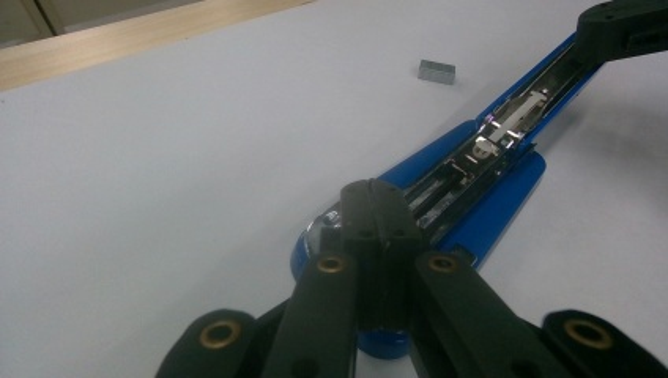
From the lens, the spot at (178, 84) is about 0.207 meters away.
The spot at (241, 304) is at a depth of 0.124 meters.
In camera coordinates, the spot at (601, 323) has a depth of 0.058 meters.
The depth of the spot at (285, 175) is 0.167 meters.
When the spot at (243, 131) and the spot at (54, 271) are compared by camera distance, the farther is the spot at (243, 131).
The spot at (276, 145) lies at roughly 0.180 meters from the camera.
